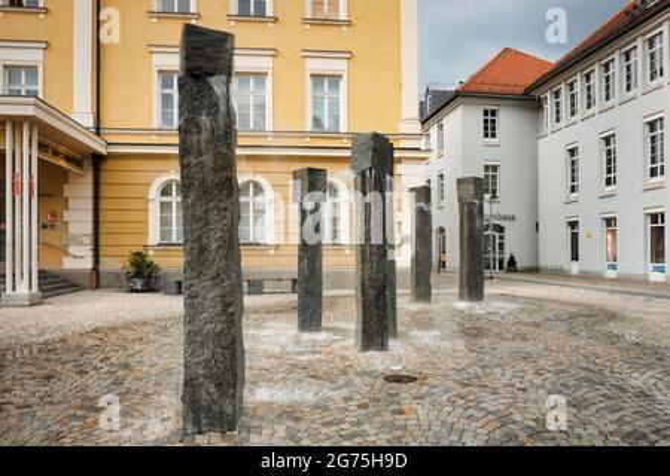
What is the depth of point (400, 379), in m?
4.686
